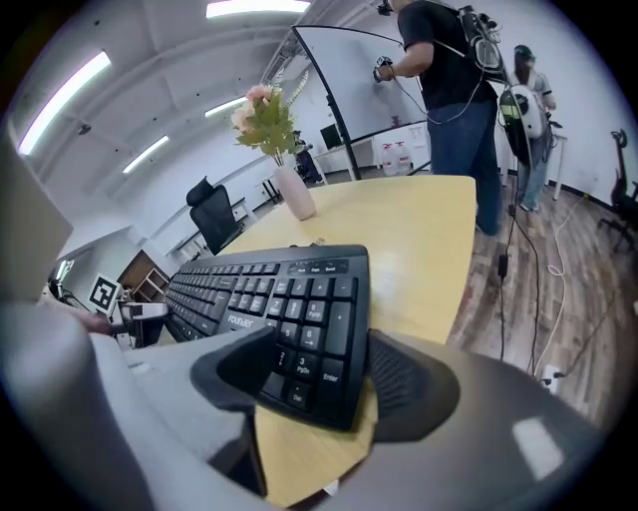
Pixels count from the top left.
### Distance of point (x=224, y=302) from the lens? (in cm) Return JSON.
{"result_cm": 11.6}

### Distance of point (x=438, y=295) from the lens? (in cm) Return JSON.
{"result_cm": 10.7}

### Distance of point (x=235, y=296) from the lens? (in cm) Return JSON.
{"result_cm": 11.6}

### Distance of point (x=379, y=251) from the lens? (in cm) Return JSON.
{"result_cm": 18.0}

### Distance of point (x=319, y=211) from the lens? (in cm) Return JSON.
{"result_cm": 36.0}

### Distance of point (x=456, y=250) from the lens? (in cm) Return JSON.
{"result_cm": 12.8}

